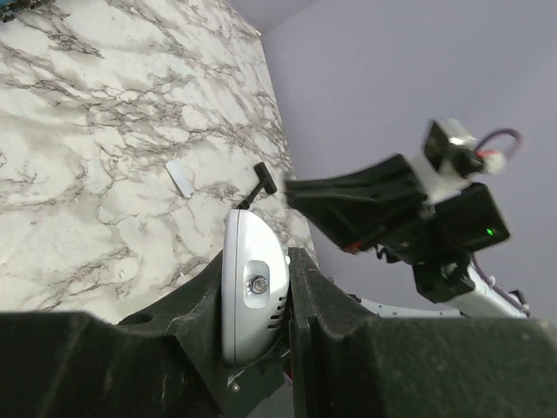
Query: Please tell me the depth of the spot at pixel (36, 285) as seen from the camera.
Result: approximately 31 cm
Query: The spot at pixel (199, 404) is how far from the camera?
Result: approximately 8 cm
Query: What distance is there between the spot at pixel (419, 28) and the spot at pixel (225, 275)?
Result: approximately 92 cm
